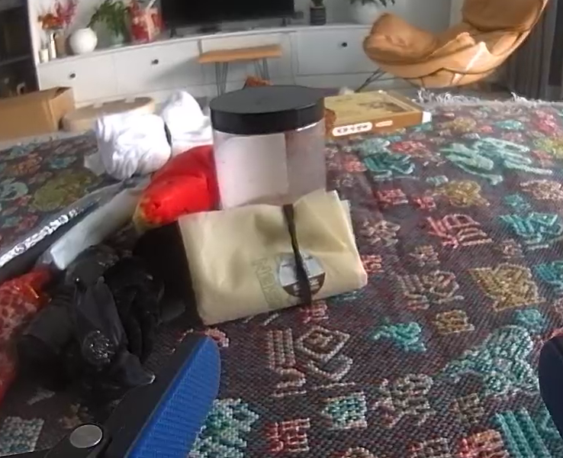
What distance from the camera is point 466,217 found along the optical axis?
0.397 m

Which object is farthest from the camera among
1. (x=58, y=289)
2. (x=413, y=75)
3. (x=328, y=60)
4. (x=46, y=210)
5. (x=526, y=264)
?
(x=328, y=60)

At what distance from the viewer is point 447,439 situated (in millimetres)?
209

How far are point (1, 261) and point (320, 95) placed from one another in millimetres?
266

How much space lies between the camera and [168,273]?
12.61 inches

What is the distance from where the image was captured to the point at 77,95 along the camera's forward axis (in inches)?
115.13

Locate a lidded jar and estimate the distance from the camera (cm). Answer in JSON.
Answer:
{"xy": [271, 150], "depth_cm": 31.8}

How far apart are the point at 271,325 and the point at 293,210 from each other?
0.258 feet

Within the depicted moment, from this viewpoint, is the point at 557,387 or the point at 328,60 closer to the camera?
the point at 557,387

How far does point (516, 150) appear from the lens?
51.8 cm

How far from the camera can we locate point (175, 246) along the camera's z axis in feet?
1.056

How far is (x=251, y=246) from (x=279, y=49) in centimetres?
256.9

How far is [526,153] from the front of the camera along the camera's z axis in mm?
509

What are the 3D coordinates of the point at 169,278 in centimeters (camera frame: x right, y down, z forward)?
(-7.8, 3.4, 32.0)

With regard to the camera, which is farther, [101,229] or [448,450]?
[101,229]

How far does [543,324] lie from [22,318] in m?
0.342

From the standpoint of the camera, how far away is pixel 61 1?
2778mm

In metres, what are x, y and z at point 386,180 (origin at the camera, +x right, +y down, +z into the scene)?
(0.107, -0.050, 0.472)
